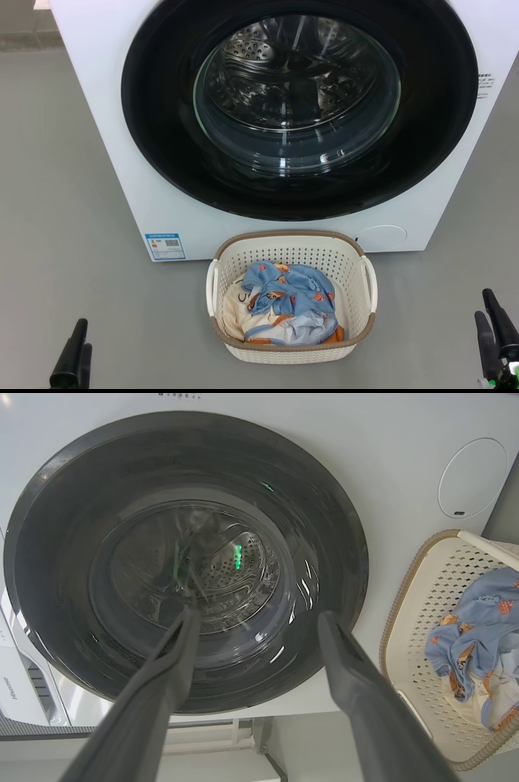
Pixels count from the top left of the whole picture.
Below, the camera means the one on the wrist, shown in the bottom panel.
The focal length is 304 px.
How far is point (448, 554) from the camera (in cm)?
41.3
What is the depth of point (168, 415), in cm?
28.3
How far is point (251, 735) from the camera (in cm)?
174.2
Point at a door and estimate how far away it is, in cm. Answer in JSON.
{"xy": [41, 533], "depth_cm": 32.6}
